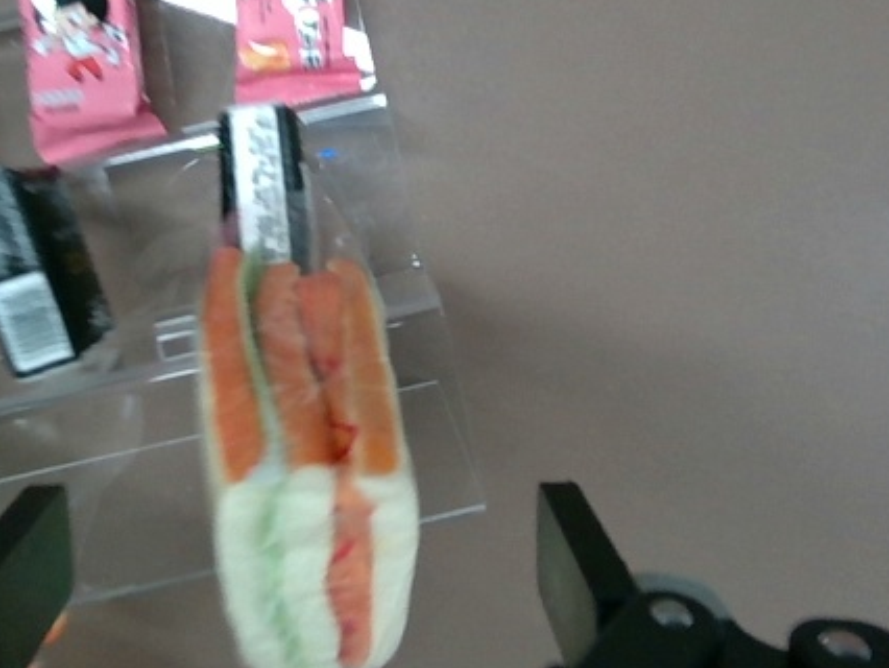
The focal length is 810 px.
Query: How far off is the sandwich seen at 303,443 from the hand's fingertips? Answer in cm. Tell me briefly.
Result: Around 2.7 centimetres to the sandwich seen at 303,443.
